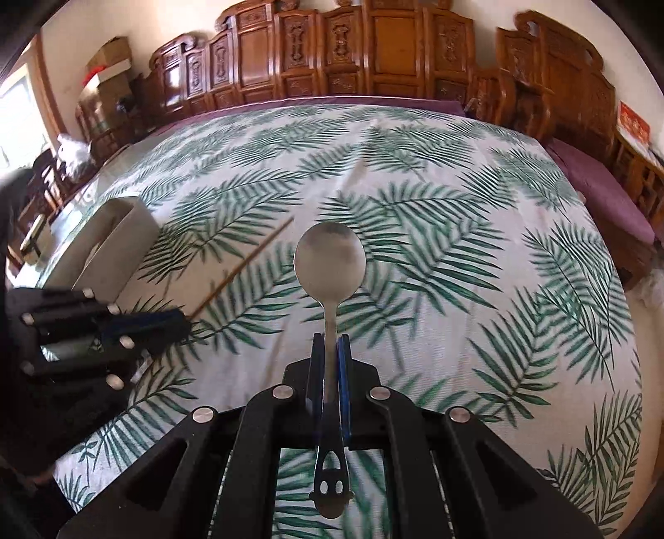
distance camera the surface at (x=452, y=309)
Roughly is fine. That's 6 in.
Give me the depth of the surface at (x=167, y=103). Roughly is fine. Roughly 46 in.
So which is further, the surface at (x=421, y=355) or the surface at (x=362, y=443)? The surface at (x=421, y=355) sits farther back.
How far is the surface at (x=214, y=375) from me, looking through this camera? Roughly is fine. The surface at (x=214, y=375) sits about 6 in away.
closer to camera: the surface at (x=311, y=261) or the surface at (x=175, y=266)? Looks like the surface at (x=311, y=261).
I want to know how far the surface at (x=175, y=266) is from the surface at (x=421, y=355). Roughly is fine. Just about 9 in.
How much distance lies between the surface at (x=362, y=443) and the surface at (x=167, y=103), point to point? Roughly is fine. About 80 in, straight-line.
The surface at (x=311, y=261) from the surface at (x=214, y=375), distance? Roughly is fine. That's roughly 4 in.
